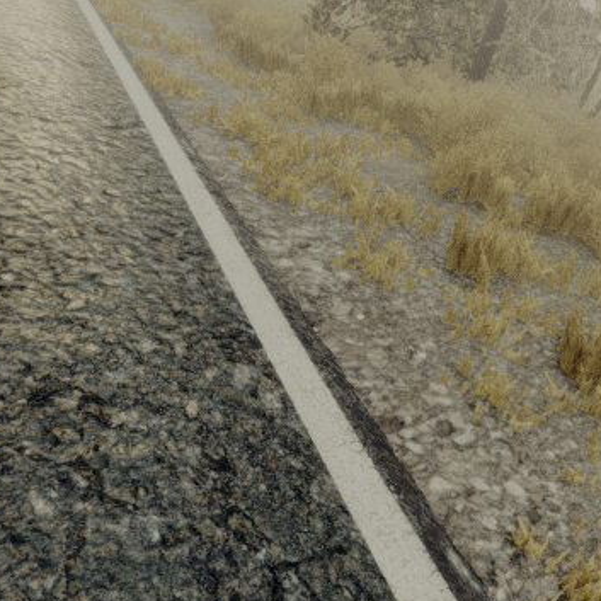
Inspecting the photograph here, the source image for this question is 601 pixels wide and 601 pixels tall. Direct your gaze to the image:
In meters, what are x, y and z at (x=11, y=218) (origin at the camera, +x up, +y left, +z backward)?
(0.34, 1.18, -2.50)

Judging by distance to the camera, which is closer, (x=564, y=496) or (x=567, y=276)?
(x=564, y=496)

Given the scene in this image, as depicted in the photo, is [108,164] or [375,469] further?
[108,164]

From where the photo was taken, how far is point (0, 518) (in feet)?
4.48

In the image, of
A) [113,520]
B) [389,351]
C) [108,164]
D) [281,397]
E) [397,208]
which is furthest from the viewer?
[397,208]

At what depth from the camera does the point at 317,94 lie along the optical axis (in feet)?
19.6

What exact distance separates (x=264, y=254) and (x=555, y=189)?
2804 millimetres

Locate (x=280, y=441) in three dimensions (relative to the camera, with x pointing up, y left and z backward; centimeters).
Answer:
(-44, 5, -173)

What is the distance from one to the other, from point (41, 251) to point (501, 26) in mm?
8926

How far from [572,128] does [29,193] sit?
7.08 metres

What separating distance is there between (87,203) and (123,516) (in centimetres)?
178

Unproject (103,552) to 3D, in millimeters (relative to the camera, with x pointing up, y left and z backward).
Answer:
(-573, 435, -1335)

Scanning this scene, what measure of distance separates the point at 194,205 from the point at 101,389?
5.03ft

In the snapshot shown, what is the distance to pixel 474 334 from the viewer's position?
2.75 metres

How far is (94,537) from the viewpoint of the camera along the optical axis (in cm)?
136

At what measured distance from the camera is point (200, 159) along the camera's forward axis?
3.94 meters

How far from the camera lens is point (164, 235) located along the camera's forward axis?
2.70 metres

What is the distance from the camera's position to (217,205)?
318 cm

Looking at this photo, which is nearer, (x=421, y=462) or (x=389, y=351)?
(x=421, y=462)

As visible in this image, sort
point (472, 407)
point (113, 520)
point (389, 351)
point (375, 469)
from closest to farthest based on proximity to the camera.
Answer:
point (113, 520) → point (375, 469) → point (472, 407) → point (389, 351)

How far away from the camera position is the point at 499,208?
4437 millimetres

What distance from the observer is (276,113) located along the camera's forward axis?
5.41 metres

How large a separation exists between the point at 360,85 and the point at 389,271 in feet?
12.4
